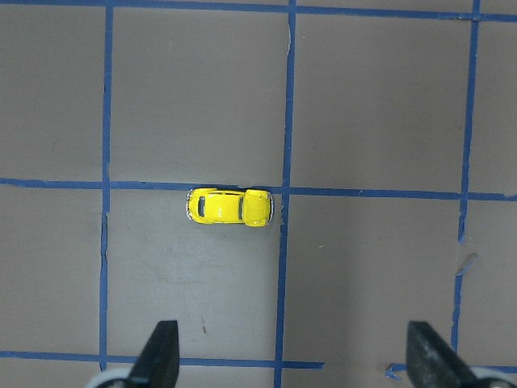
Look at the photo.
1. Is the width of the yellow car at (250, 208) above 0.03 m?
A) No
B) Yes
B
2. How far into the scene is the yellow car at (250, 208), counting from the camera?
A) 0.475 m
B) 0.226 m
A
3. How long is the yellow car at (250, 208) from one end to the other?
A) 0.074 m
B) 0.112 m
B
